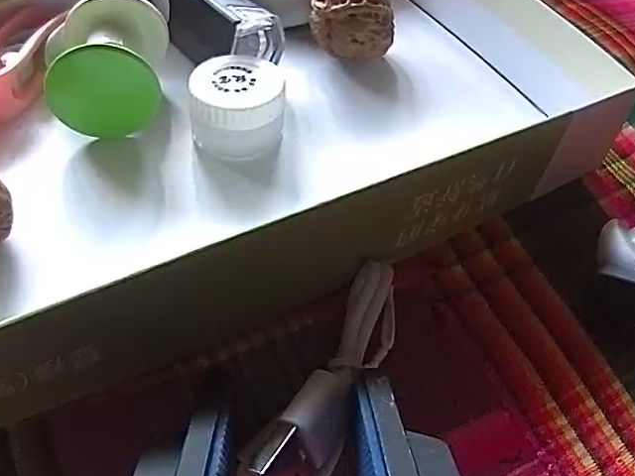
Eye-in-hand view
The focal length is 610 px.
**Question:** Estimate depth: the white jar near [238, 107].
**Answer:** 15.8 cm.

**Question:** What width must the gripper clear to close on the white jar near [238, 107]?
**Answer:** 2.6 cm.

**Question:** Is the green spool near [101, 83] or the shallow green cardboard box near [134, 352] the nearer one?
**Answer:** The shallow green cardboard box.

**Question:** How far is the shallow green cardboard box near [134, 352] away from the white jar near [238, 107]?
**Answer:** 7.1 cm.

